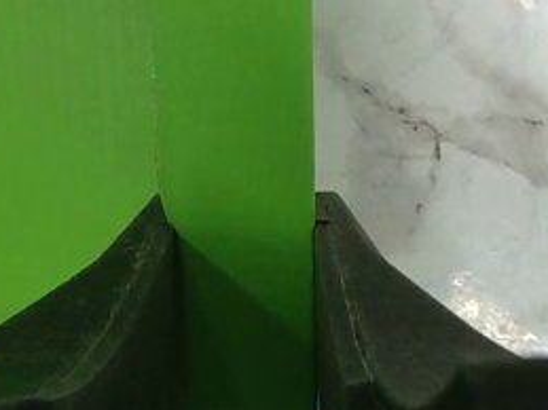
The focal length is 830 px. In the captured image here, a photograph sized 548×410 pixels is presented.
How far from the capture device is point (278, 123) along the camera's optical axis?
11.9 centimetres

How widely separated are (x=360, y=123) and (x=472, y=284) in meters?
0.05

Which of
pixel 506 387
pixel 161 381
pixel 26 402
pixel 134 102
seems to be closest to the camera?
pixel 506 387

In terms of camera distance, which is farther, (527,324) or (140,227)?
(527,324)

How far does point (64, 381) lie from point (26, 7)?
0.15 metres

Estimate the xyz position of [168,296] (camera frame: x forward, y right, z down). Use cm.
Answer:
(11.6, -1.4, 1.2)

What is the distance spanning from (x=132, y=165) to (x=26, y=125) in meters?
0.03

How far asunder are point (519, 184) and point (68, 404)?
0.489 ft

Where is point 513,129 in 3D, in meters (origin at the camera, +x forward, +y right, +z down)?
(0.190, 0.055, -0.017)

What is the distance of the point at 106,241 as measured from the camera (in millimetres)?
216

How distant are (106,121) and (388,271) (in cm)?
11.8

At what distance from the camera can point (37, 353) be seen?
0.08 m

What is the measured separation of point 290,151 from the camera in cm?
12.1

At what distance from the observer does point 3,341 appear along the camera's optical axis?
3.37 inches

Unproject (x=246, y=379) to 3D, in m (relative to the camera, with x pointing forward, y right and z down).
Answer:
(0.134, -0.004, 0.027)

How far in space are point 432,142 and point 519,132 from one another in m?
0.02

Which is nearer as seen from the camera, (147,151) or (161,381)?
(161,381)

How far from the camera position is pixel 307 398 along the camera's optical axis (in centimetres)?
13.6

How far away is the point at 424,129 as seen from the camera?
0.19 metres

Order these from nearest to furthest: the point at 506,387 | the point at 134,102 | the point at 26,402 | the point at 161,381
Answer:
1. the point at 506,387
2. the point at 26,402
3. the point at 161,381
4. the point at 134,102

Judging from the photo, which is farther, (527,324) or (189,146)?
(527,324)

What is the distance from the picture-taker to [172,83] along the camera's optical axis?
0.12 m

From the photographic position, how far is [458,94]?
189mm
